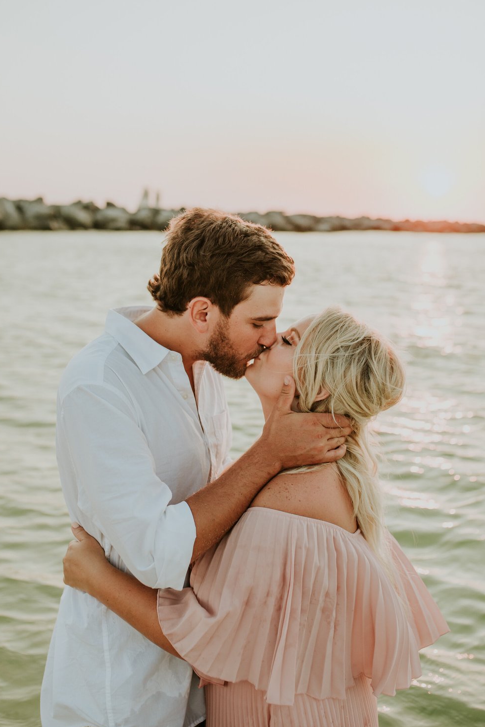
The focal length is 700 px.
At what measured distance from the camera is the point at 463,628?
13.7ft

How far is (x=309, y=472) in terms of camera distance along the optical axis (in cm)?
229

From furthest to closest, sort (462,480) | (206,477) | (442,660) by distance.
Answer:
(462,480)
(442,660)
(206,477)

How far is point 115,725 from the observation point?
2179mm

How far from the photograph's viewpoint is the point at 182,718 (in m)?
2.33

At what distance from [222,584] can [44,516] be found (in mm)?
3641

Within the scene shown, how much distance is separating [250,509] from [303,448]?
0.26 metres

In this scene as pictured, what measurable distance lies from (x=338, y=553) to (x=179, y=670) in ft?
2.22

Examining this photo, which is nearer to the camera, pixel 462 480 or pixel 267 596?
pixel 267 596

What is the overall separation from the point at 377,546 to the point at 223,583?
0.56 metres

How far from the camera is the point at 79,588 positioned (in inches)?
89.5

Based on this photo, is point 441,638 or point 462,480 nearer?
point 441,638

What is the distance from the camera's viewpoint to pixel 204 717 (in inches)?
96.9

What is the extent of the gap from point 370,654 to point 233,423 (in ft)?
17.7

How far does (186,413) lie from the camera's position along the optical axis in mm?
2437

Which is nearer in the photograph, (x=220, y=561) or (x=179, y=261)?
(x=220, y=561)

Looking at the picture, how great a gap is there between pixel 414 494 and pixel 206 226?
13.2ft

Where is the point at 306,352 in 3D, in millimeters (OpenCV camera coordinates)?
(224, -40, 2471)

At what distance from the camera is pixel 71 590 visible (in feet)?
7.66

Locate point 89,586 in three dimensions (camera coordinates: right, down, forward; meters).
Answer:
(-0.48, 0.70, 2.22)

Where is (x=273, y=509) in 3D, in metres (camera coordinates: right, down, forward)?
(0.10, 0.46, 2.20)

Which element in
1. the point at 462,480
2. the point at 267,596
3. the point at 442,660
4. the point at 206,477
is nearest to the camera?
the point at 267,596

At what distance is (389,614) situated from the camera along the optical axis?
220 centimetres
